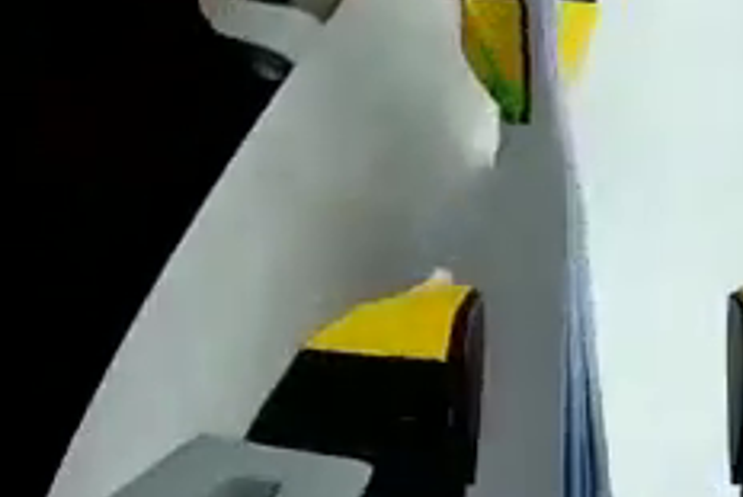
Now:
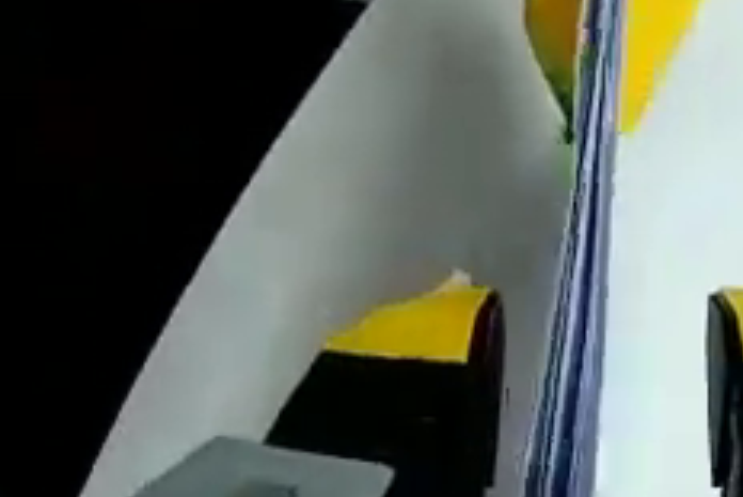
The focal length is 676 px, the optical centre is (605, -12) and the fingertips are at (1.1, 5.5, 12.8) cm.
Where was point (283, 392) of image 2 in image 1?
[257, 395]
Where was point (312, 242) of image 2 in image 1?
[262, 264]
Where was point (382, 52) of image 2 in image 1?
[310, 109]
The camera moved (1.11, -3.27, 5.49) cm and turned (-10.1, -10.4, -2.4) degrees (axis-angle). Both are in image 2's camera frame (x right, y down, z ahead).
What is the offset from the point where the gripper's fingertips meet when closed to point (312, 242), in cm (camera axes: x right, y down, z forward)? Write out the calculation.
Same point in image 1: (262, 264)
Lens distortion: too large to triangulate
Estimated depth ≈ 27.6 cm
Right of the camera ≈ -13.6 cm
Down from the camera ≈ 11.7 cm
From the fingertips = (right, down, depth) - fingertips = (-13.6, 11.7, 27.6) - (1.1, 5.5, 12.8) = (-14.7, 6.2, 14.8) cm
Is that point where the fingertips would close? no
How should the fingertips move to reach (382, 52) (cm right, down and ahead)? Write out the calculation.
Same point in image 1: (310, 109)
Lens distortion: too large to triangulate
Estimated depth ≈ 35.2 cm
Right of the camera ≈ -12.1 cm
Down from the camera ≈ 3.5 cm
From the fingertips = (right, down, depth) - fingertips = (-12.1, 3.5, 35.2) - (1.1, 5.5, 12.8) = (-13.2, -2.0, 22.4) cm
Is that point where the fingertips would close? no
